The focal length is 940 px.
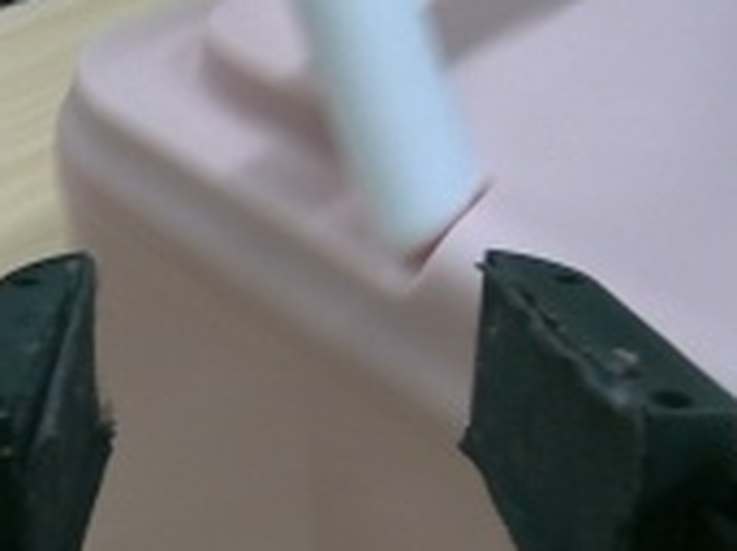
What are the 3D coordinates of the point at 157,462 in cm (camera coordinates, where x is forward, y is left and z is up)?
(19.1, 4.4, -3.9)

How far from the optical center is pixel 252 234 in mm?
146

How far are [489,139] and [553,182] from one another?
0.056 feet

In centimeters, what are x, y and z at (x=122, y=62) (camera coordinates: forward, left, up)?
(16.6, 4.5, 3.9)

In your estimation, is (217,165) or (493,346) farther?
(217,165)

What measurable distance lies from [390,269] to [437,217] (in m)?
0.011

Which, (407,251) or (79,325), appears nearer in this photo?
(79,325)

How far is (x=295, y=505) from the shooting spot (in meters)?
0.171

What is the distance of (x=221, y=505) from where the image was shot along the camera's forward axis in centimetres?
18.4

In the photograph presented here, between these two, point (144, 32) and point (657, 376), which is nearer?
point (657, 376)

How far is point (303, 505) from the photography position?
169 millimetres

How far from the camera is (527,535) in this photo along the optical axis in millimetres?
93

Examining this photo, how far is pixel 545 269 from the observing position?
101mm

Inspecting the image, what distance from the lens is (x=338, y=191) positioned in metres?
0.148

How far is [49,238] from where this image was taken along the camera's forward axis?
34.4cm

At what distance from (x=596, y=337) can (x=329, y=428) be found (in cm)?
7.5

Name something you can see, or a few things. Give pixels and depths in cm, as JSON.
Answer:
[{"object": "white handle", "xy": [355, 19], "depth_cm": 12.3}]

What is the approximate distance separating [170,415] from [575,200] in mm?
86
